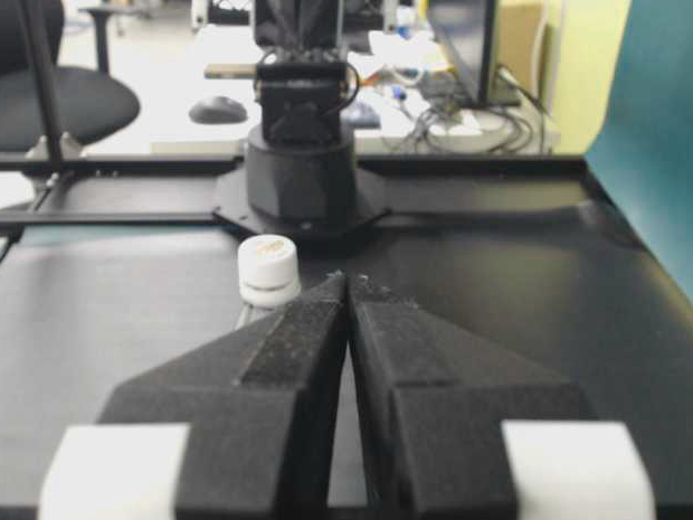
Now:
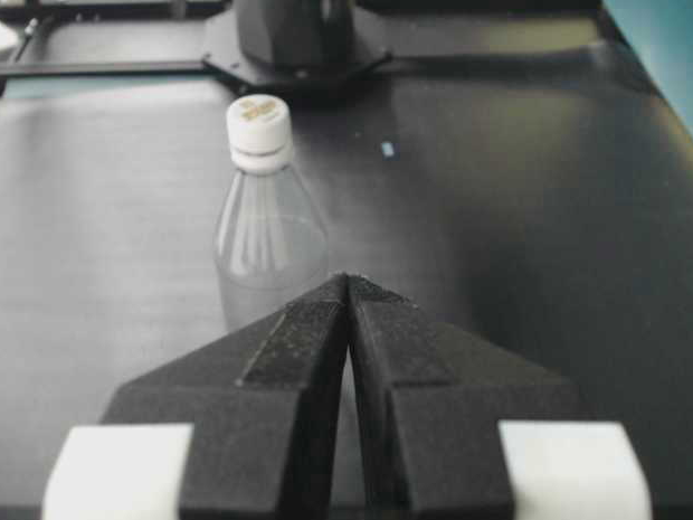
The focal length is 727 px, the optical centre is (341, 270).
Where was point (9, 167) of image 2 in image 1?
[21, 307]
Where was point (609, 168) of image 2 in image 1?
[602, 316]
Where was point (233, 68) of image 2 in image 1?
[241, 220]
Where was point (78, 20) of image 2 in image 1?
[97, 175]
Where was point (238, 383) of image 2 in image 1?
on the gripper
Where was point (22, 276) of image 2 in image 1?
[25, 412]
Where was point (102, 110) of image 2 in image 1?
[114, 256]
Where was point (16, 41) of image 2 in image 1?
[36, 194]
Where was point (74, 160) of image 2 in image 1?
[84, 301]
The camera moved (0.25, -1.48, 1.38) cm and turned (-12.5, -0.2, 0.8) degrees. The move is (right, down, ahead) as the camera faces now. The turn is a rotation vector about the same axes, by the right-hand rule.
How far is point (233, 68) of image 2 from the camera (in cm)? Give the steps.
In image 1: (241, 220)
Lens distortion: small
Without the rotation = (241, 220) rotated by (12.5, 0.2, -0.8) degrees = (238, 57)
Disparity in y = 57 - 68 = -11 px
Pixels from centre = 57 - 270 = -213 px
Depth = (focal length * move down - pixels from centre * move ahead) / disparity = (727 * (-1.48) - (-213) * 1.38) / (-11) = (-1075.96 - (-293.94)) / (-11) = -782.02 / (-11) = 71.1 cm
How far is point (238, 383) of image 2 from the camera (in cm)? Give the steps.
In image 1: it moves with the camera, so can't triangulate
Depth by eye: about 9.0 cm
